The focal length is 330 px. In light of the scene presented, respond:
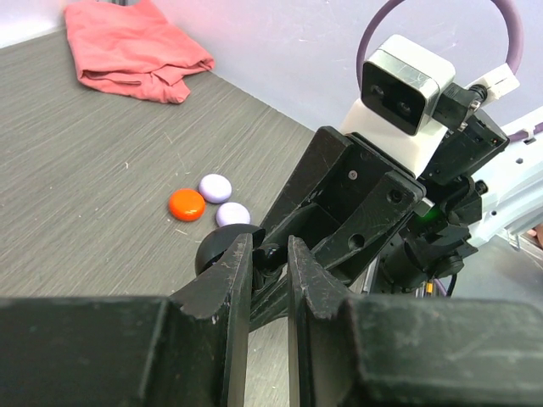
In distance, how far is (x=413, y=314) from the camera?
34mm

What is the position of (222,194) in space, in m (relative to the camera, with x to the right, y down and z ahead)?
(-0.072, -0.015, 0.490)

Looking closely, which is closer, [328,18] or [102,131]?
[102,131]

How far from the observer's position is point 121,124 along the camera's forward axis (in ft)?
1.75

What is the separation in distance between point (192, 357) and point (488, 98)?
0.629 feet

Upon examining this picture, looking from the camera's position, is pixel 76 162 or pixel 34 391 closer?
pixel 34 391

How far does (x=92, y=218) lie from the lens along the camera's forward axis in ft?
1.37

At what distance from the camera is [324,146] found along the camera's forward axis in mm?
198

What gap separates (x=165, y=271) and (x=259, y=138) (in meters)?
0.32

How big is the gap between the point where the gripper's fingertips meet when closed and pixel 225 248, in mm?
25

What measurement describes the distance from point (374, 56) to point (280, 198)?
94mm

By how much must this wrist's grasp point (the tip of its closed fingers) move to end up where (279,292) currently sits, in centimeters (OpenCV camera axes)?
(0.6, 3.1, 3.0)

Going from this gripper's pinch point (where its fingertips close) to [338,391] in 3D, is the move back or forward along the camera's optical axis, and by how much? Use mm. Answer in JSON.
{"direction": "back", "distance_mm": 107}

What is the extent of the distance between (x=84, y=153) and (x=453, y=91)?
475mm

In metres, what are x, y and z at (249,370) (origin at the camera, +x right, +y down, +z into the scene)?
(-0.024, 0.186, 0.369)

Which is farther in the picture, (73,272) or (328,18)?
(328,18)

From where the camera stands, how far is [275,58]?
688 mm

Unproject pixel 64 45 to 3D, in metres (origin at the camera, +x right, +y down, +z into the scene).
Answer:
(-0.381, -0.293, 0.603)

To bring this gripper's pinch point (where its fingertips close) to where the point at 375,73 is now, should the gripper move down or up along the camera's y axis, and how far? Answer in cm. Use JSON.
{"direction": "up", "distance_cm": 8.7}

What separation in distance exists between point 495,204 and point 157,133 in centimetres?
47.8

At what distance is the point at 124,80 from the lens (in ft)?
1.88

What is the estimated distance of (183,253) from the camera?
16.95 inches

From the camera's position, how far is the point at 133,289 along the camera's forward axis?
38.2cm

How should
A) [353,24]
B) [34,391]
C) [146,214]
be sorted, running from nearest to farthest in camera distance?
[34,391] → [146,214] → [353,24]

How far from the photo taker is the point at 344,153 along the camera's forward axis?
0.647 ft

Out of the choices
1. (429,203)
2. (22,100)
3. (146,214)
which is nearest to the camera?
(429,203)

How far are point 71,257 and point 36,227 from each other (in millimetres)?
57
